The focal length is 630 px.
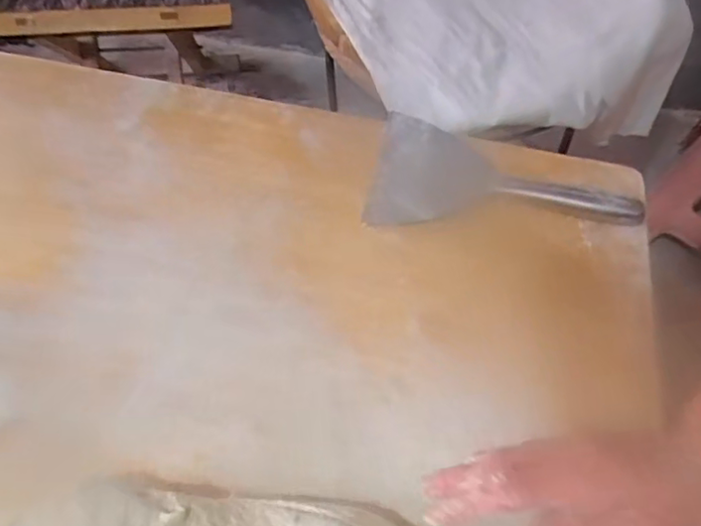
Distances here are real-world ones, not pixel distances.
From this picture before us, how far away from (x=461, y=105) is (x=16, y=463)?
19.66 inches

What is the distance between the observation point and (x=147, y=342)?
434mm

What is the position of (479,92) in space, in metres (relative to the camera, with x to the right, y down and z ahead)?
(0.133, -0.176, 0.648)

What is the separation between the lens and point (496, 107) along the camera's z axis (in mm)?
638

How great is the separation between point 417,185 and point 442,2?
284mm

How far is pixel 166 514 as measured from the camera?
0.336 meters

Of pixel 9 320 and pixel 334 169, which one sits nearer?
pixel 9 320

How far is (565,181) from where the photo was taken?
0.538m

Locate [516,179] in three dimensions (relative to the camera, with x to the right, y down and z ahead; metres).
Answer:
(0.144, -0.073, 0.541)

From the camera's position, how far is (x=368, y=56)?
664 mm

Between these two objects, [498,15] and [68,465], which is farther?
[498,15]

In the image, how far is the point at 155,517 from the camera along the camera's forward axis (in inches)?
13.09

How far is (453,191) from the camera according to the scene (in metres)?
0.539

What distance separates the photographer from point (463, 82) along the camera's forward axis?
0.658 metres

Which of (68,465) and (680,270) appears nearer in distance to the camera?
(68,465)

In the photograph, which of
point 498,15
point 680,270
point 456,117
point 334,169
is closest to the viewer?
point 334,169

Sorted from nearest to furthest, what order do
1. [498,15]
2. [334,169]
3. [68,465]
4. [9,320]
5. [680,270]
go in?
1. [68,465]
2. [9,320]
3. [334,169]
4. [498,15]
5. [680,270]

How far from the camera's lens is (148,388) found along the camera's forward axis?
422 millimetres

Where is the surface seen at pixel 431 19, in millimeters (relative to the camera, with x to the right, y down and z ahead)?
(89, -269, 692)

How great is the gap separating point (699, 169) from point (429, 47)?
53.4cm

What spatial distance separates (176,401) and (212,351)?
0.044 m

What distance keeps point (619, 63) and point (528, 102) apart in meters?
0.129

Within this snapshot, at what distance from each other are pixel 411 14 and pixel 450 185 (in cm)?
25.8
